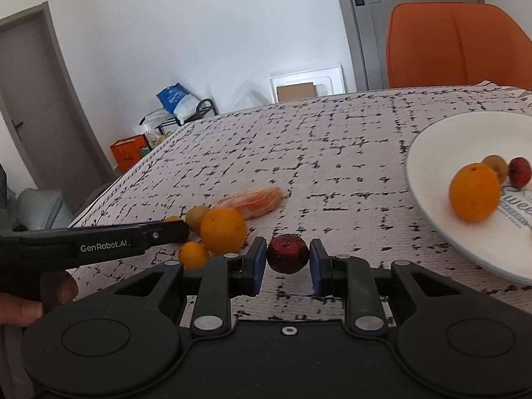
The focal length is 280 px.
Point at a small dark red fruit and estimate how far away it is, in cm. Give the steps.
Location: (287, 254)
Opposite edges: (288, 233), (288, 274)
Span in pixels = 274 - 233 = 41 px
Real span ≈ 2.0 cm
Distance from the camera = focal length × real span / span in pixels = 280 × 2.0 / 41 = 13.7 cm
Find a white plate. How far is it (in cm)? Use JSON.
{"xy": [447, 134], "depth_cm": 21.7}
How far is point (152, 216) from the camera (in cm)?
27.8
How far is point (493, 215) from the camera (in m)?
0.16
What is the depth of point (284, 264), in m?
0.12
